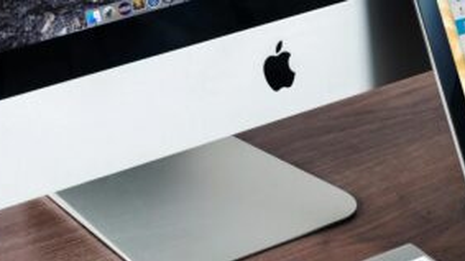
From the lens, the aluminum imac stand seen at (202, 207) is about 62.7 inches away.
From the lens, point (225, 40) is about 59.3 inches away.
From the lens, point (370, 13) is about 62.5 inches away.
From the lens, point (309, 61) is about 61.4 inches away.
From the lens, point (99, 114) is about 57.5 inches away.
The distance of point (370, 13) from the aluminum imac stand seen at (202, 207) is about 7.0 inches.
